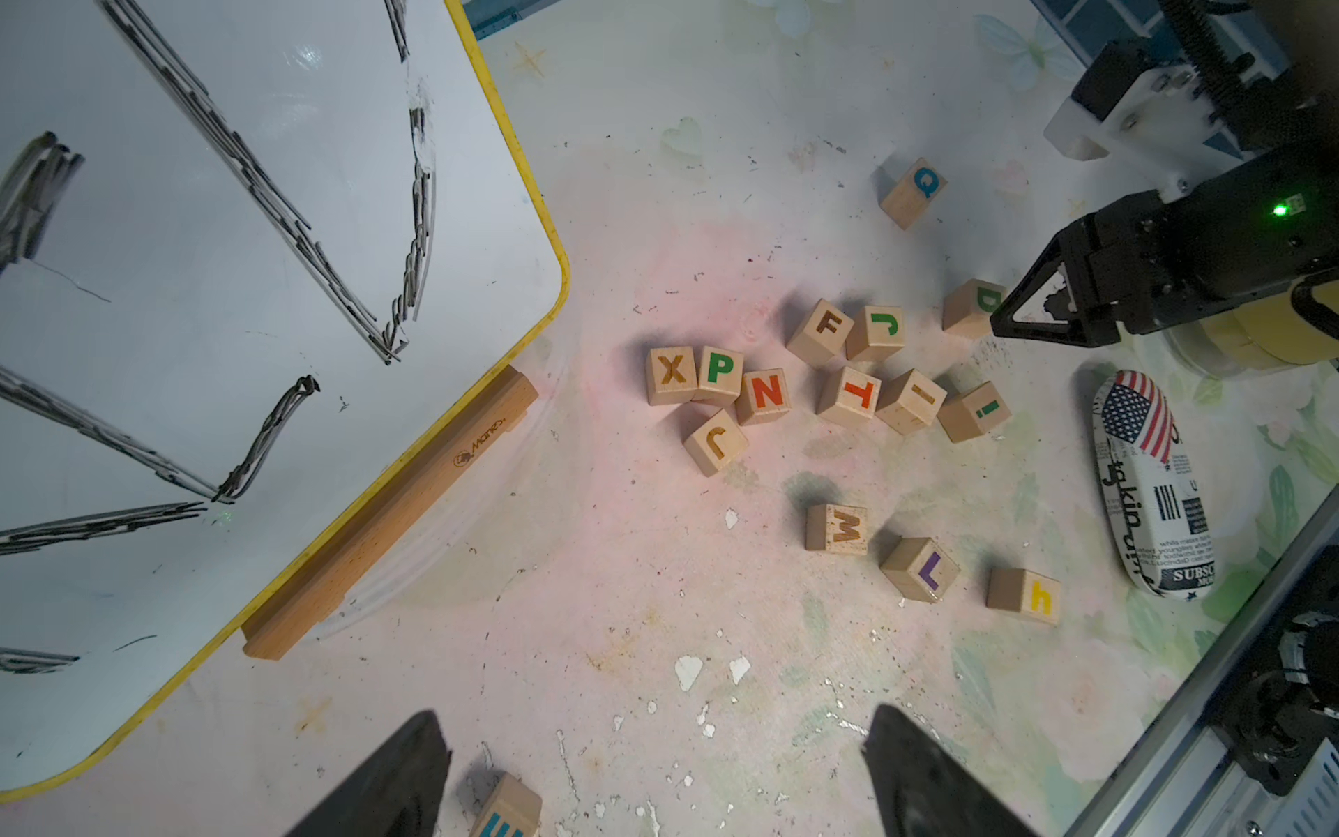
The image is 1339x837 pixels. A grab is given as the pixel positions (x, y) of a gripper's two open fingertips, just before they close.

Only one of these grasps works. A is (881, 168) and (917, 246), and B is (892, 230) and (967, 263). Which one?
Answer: A

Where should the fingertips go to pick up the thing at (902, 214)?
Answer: [[877, 185], [924, 228]]

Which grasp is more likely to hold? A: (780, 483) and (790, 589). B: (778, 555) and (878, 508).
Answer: B

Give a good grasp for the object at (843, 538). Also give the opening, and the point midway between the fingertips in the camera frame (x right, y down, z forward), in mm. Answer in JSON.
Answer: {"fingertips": [[787, 483], [868, 578]], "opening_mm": 84, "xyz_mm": [123, 55, 333]}

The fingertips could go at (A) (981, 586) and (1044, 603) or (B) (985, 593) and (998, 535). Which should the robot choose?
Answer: A

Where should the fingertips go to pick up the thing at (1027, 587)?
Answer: [[1013, 626], [1019, 565]]

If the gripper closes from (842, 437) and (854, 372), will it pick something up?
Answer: Yes

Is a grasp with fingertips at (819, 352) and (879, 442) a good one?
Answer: No

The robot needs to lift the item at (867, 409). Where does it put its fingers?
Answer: [[802, 390], [876, 432]]

